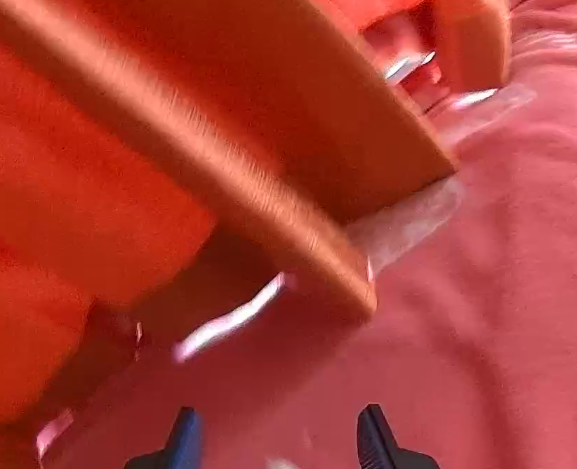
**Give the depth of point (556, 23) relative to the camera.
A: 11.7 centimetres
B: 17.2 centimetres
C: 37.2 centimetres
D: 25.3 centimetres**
C

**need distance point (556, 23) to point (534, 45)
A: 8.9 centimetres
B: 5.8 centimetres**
B

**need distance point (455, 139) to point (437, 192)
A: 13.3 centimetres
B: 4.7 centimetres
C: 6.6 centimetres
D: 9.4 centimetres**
C

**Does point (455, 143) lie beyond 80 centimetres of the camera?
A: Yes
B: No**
B

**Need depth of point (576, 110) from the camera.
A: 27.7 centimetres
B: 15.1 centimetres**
A

